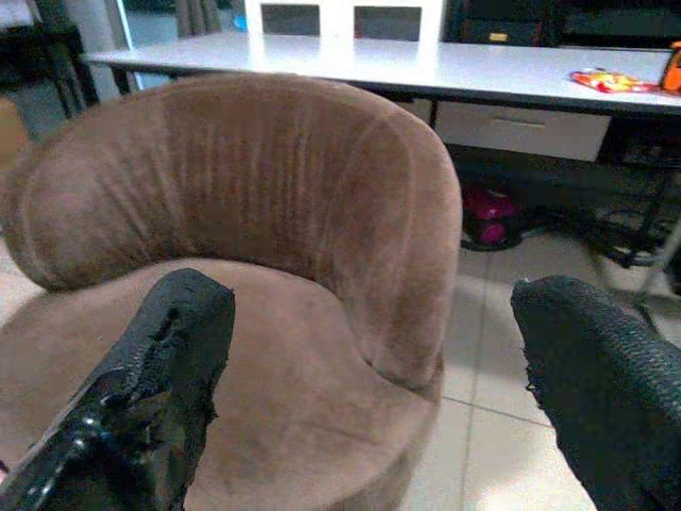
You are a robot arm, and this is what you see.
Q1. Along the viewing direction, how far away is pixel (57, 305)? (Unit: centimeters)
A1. 81.4cm

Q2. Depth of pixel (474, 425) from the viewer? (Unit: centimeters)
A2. 107.4cm

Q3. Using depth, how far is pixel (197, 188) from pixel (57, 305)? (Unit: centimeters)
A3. 34.5cm

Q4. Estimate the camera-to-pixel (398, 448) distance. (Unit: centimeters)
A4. 61.7cm

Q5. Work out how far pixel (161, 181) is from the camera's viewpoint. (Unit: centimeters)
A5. 89.8cm

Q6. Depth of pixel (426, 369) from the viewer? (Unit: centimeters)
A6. 63.6cm

